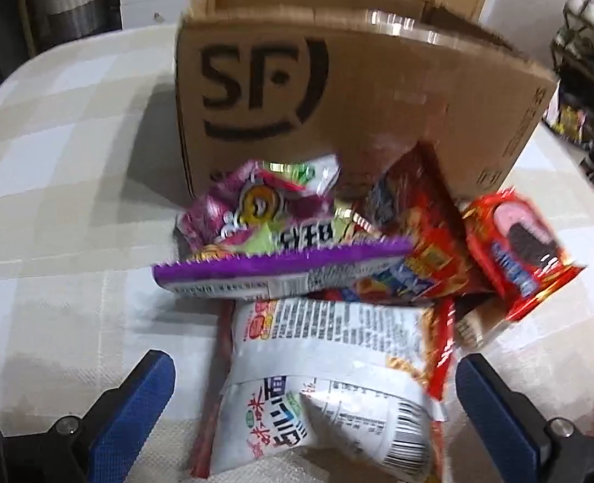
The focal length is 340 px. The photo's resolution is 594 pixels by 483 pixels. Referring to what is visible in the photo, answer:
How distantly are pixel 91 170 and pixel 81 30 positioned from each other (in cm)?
201.8

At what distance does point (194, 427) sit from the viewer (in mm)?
112

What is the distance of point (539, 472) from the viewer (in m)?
0.045

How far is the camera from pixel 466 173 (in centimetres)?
18.8

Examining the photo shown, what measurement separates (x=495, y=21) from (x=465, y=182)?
2.965m

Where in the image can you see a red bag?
(427, 236)

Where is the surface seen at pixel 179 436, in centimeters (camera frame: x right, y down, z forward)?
(-4.7, 7.4, 10.9)

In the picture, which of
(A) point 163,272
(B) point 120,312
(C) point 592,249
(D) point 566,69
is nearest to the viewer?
(A) point 163,272

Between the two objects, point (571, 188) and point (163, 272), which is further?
point (571, 188)

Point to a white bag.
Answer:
[331, 385]

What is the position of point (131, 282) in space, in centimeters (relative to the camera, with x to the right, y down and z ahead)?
(-7.9, 1.9, 14.6)

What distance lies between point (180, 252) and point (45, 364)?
89 mm

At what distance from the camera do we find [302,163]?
169 mm

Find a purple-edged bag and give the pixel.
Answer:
(281,241)

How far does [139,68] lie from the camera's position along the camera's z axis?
272mm

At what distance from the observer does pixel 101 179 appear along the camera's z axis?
0.182 metres

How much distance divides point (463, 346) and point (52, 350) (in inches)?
7.70

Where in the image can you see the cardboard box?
(353,92)

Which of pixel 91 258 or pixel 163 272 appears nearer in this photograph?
pixel 163 272

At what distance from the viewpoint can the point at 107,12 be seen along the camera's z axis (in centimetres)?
142.4

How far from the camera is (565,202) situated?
0.225 metres
